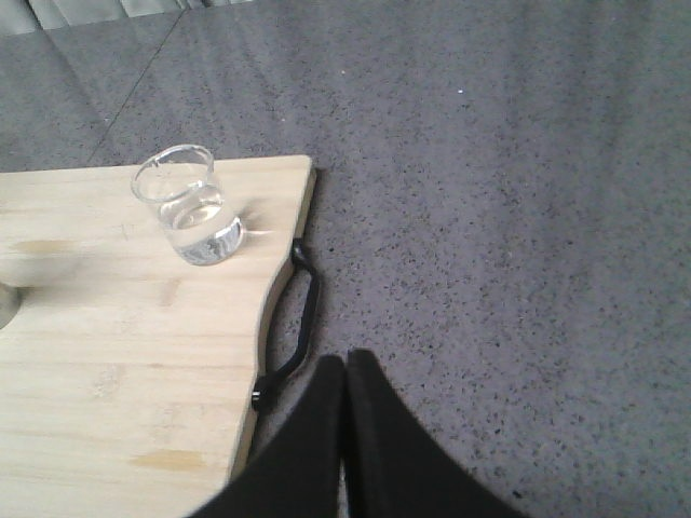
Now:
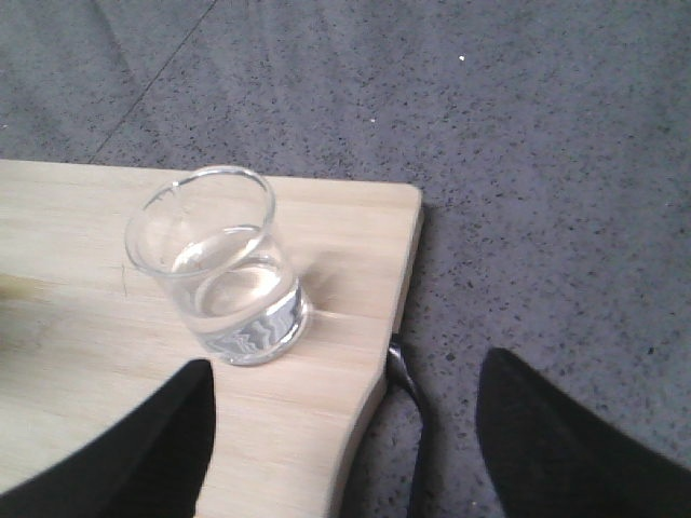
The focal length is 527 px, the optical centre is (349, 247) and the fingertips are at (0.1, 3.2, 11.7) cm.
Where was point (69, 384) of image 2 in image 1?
[99, 291]
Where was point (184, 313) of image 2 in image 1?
[168, 229]
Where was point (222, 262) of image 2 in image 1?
[188, 200]
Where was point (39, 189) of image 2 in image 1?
[52, 187]
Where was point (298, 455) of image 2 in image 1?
[240, 301]
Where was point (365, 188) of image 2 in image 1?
[276, 160]
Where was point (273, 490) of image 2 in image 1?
[227, 318]
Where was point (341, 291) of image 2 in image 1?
[263, 219]
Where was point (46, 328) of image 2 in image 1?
[78, 265]
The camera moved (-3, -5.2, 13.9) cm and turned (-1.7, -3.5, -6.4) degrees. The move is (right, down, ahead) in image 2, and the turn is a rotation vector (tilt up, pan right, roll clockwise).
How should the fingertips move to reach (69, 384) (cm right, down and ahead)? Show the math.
In image 1: (99, 291)
Lens distortion: small
Corrected for the turn = (99, 291) rotated by (1.7, 3.5, 6.4) degrees = (135, 249)
Shift in y = 249 - 384 = -135 px
Pixels from centre = 249 - 247 = 2 px
Depth = (focal length × move down - pixels from centre × move ahead) / shift = (527 × (-5.2) - 2 × 13.9) / (-135) = (-2740.4 - 27.8) / (-135) = -2768.2 / (-135) = 20.5 cm
Right of the camera = (x - centre x) × depth / focal length = (69 - 349) × 20.5 / 527 = -10.9 cm
Down from the camera = (y - centre y) × depth / focal length = (384 - 247) × 20.5 / 527 = 5.3 cm
From the fingertips = (right, down, depth) - fingertips = (-10.9, 5.3, 20.5) - (0.1, 3.2, 11.7) = (-11.0, 2.1, 8.8) cm
Would the fingertips close on that exact spot? no
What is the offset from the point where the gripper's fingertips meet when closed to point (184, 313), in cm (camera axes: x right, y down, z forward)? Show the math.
In image 1: (168, 229)
Lens distortion: small
Corrected for the turn = (168, 229) rotated by (1.7, 3.5, 6.4) degrees = (207, 196)
Shift in y = 196 - 313 = -117 px
Pixels from centre = 196 - 247 = -51 px
Depth = (focal length × move down - pixels from centre × move ahead) / shift = (527 × (-5.2) - (-51) × 13.9) / (-117) = (-2740.4 - (-708.9)) / (-117) = -2031.5 / (-117) = 17.4 cm
Right of the camera = (x - centre x) × depth / focal length = (184 - 349) × 17.4 / 527 = -5.4 cm
Down from the camera = (y - centre y) × depth / focal length = (313 - 247) × 17.4 / 527 = 2.2 cm
From the fingertips = (right, down, depth) - fingertips = (-5.4, 2.2, 17.4) - (0.1, 3.2, 11.7) = (-5.5, -1.0, 5.7) cm
Would the fingertips close on that exact spot? no
